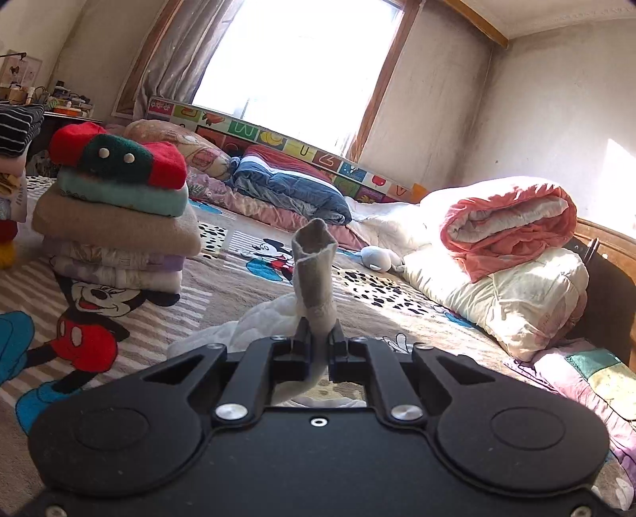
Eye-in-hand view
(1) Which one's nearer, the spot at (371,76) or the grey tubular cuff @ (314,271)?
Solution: grey tubular cuff @ (314,271)
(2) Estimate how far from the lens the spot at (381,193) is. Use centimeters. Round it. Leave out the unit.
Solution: 178
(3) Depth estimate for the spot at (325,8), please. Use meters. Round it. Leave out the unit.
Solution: 1.40
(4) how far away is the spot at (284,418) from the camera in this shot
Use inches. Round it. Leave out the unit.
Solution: 2
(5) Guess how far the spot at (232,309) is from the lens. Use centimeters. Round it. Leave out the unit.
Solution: 43
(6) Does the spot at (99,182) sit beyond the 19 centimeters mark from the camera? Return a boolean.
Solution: true
